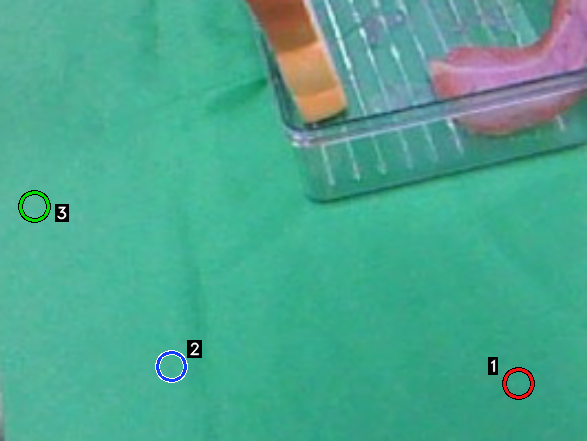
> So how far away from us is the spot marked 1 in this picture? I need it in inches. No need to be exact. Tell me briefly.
That's 15 inches.
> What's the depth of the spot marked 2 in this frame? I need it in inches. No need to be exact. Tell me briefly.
Roughly 16 inches.
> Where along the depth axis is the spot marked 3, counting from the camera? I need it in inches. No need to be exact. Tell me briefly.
The camera is 18 inches from the spot marked 3.
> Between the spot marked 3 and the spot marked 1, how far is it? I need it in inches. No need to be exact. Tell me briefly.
Around 8 inches.
